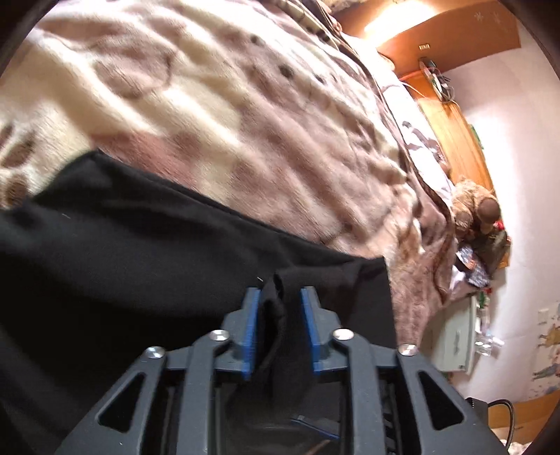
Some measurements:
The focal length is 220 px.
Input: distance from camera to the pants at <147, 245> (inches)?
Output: 4.3 inches from the camera.
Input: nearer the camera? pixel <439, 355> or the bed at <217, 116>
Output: The nearer one is the bed at <217, 116>.
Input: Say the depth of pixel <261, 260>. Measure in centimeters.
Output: Pixel <261, 260> sits about 17.0 centimeters away.
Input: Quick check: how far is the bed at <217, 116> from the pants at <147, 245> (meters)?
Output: They're about 0.157 meters apart.
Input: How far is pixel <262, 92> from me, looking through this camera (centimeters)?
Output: The camera is 24.2 centimeters from pixel <262, 92>.
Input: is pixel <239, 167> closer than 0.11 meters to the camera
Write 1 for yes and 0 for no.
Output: 0
